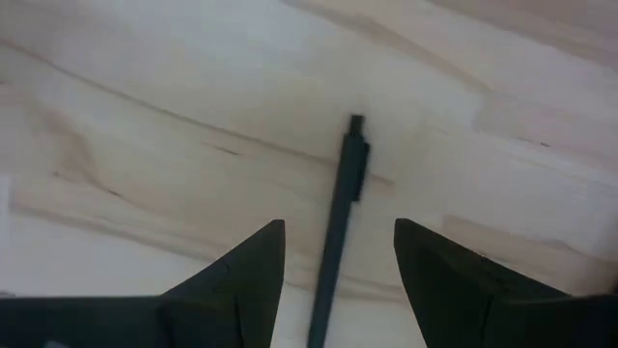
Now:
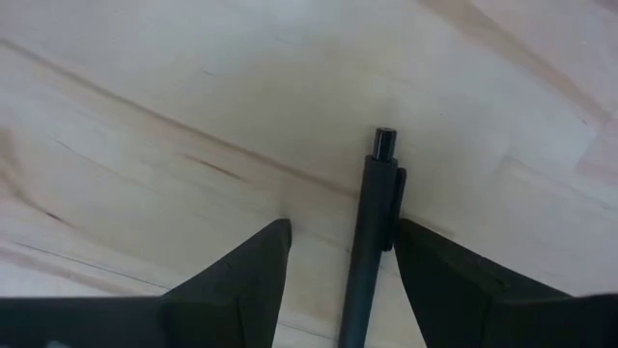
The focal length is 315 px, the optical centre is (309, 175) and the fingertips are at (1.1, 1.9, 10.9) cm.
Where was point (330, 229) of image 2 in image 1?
[309, 188]
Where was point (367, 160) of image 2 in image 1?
[344, 137]
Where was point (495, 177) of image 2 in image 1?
[421, 139]
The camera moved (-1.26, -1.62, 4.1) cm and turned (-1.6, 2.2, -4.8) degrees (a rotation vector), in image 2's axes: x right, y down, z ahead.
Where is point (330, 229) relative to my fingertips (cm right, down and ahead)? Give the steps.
Match in image 1: (309, 188)
Lens distortion: small
Corrected for the turn = (309, 188) rotated by (1.6, -2.2, 4.8) degrees = (296, 179)
Disparity in y = 179 - 229 = -50 px
Pixels from centre = 179 - 175 = 4 px
Depth = (focal length * move down - pixels from centre * move ahead) / disparity = (315 * (-1.62) - 4 * 4.1) / (-50) = (-510.3 - 16.4) / (-50) = -526.7 / (-50) = 10.5 cm
Right of the camera = (x - centre x) * depth / focal length = (330 - 309) * 10.5 / 315 = 0.7 cm
Down from the camera = (y - centre y) * depth / focal length = (229 - 175) * 10.5 / 315 = 1.8 cm
From the fingertips = (right, down, depth) - fingertips = (0.7, 1.8, 10.5) - (1.1, 1.9, 10.9) = (-0.4, -0.1, -0.4) cm
Between the fingers? yes
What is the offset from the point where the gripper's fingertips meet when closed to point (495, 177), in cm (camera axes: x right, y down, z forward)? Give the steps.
Match in image 1: (421, 139)
Lens distortion: small
Corrected for the turn = (421, 139) rotated by (1.6, -2.2, 4.8) degrees = (411, 140)
Disparity in x = 411 - 495 = -84 px
Pixels from centre = 411 - 309 = 102 px
Depth = (focal length * move right - pixels from centre * move ahead) / disparity = (315 * (-1.26) - 102 * 4.1) / (-84) = (-396.9 - 418.2) / (-84) = -815.1 / (-84) = 9.7 cm
Right of the camera = (x - centre x) * depth / focal length = (495 - 309) * 9.7 / 315 = 5.7 cm
Down from the camera = (y - centre y) * depth / focal length = (177 - 175) * 9.7 / 315 = 0.1 cm
From the fingertips = (right, down, depth) - fingertips = (5.7, 0.1, 9.7) - (1.1, 1.9, 10.9) = (4.6, -1.8, -1.2) cm
Between the fingers? no
